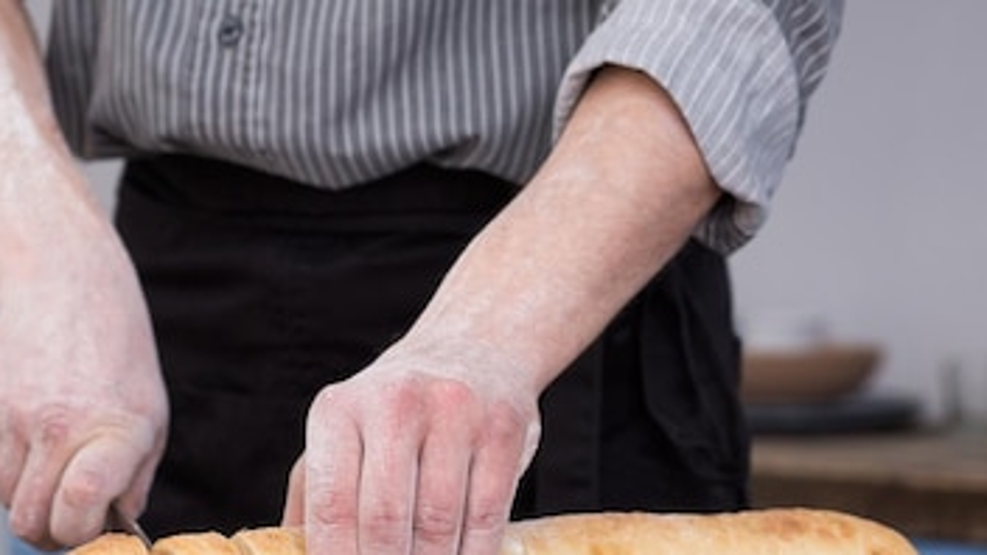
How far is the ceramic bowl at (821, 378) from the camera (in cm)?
281.1
